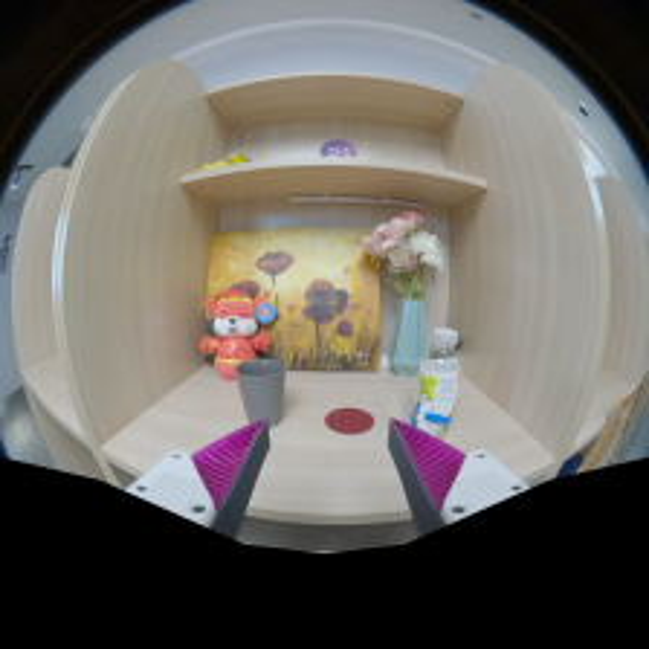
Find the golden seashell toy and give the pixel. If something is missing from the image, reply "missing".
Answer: missing
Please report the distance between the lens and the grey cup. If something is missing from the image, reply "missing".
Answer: 14.9 inches.
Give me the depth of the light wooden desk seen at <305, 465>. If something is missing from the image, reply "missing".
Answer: 12.3 inches.
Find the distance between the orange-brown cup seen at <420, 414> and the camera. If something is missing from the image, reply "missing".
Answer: missing
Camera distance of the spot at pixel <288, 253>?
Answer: 27.2 inches.
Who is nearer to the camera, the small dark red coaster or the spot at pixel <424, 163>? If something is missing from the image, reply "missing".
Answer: The small dark red coaster.
